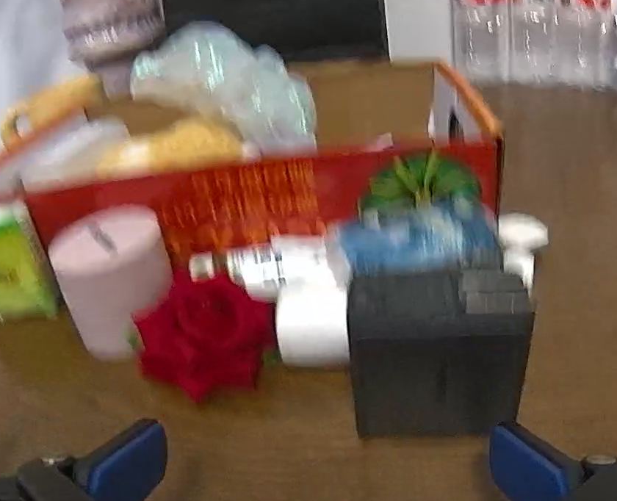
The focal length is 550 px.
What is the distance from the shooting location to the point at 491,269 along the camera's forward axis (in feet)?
0.587

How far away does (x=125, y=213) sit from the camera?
26.4 cm

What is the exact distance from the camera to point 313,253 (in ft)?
0.838

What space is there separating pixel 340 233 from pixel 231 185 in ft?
0.202

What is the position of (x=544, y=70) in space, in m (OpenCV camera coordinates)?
(0.305, -0.242, 0.643)

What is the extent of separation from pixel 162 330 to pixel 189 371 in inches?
0.88

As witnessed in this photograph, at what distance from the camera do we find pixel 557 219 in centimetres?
31.7

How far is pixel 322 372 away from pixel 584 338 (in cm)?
11.8

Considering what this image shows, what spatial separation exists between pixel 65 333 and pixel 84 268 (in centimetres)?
6.7

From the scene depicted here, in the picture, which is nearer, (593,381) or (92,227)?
(593,381)

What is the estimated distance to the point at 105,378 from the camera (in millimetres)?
236

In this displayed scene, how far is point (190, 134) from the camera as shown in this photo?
1.159ft

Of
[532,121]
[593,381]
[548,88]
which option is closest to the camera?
[593,381]

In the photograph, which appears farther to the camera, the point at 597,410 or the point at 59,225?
the point at 59,225

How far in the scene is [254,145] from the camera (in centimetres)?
36.6

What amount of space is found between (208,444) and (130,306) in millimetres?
76

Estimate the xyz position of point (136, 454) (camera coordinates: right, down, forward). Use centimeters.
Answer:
(-4.0, 4.6, 11.4)

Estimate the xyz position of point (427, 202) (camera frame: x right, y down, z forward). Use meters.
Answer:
(0.054, -0.022, 0.245)

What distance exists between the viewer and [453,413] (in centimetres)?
17.6

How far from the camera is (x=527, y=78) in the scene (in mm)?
655

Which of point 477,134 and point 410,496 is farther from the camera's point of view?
point 477,134

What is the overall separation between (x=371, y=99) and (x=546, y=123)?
182 millimetres

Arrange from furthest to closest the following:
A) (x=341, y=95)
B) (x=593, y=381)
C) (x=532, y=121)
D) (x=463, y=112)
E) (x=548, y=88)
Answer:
(x=548, y=88)
(x=532, y=121)
(x=341, y=95)
(x=463, y=112)
(x=593, y=381)
